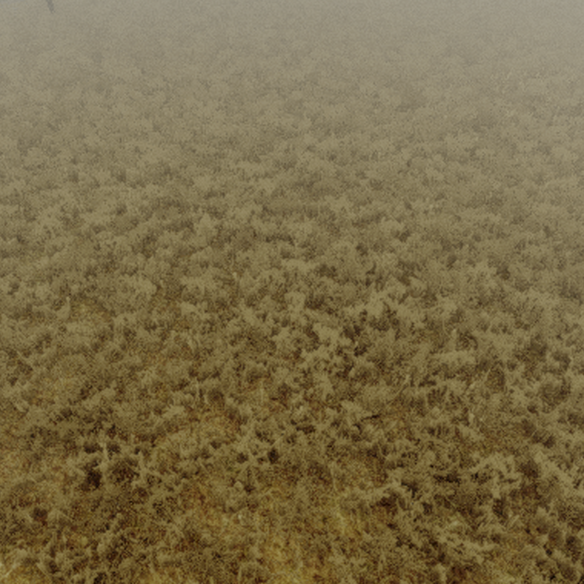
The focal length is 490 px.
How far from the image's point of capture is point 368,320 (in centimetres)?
829

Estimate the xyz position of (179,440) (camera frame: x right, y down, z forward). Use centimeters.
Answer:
(-144, 187, 612)

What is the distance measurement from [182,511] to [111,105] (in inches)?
539

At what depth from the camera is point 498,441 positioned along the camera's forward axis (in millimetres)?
7143

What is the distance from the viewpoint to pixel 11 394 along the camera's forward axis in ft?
22.0

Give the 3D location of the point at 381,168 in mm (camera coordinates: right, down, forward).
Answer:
(2198, -3097, 12471)

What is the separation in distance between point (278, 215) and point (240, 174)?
2090 mm

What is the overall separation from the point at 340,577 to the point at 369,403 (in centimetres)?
226

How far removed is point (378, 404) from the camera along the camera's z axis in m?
7.31

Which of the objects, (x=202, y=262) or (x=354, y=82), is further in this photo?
(x=354, y=82)

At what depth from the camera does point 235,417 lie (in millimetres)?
7106

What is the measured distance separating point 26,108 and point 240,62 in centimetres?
775

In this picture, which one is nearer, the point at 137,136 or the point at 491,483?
the point at 491,483

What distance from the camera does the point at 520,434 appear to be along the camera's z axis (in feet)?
23.8

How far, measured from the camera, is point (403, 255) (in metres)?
9.80

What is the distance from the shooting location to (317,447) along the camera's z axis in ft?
20.7

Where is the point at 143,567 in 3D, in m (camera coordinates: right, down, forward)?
(-1.70, 3.13, 5.51)

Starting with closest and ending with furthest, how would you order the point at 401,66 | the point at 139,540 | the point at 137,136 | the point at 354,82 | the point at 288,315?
the point at 139,540
the point at 288,315
the point at 137,136
the point at 354,82
the point at 401,66

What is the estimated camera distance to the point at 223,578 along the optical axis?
5.33m

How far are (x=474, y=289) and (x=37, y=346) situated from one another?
7692 mm

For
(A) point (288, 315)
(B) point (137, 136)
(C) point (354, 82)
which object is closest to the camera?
(A) point (288, 315)

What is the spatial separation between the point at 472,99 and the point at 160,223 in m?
11.5

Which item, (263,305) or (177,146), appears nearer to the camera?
(263,305)
